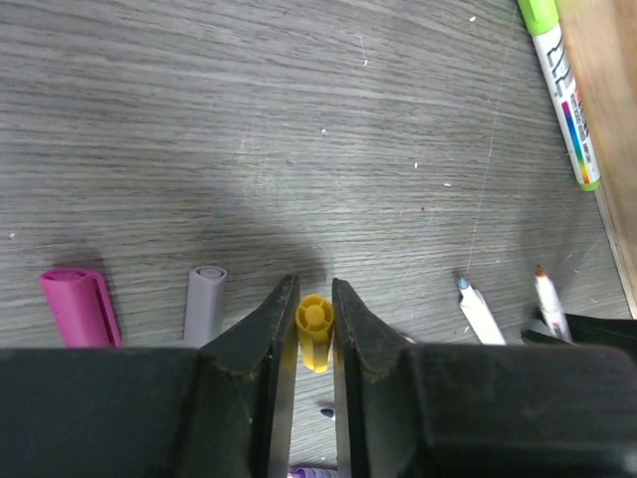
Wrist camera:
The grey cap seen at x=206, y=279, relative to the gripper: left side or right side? Confirmed: left.
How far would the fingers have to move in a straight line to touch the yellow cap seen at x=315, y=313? My estimate: 28 mm.
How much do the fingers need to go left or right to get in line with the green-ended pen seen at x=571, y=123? Approximately 122 mm to the right.
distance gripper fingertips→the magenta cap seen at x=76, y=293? Around 78 mm, I'd say.
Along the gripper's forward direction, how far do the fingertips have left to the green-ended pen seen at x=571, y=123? 77 mm.
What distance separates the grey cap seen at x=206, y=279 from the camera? Somewhere near 127 mm.
